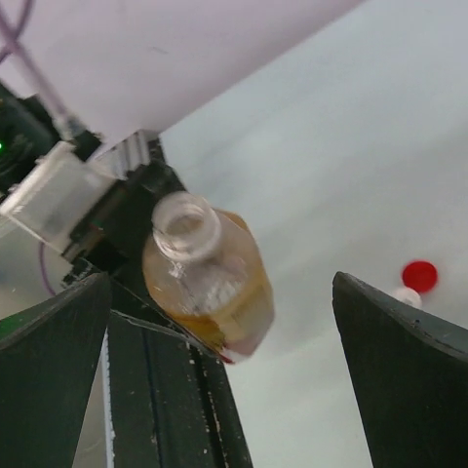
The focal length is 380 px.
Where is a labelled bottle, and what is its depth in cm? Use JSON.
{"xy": [205, 275], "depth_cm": 18.7}
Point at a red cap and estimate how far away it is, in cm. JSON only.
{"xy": [419, 275], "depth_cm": 37.5}
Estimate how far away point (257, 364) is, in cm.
41.1
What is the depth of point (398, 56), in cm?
56.9
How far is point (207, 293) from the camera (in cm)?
19.2
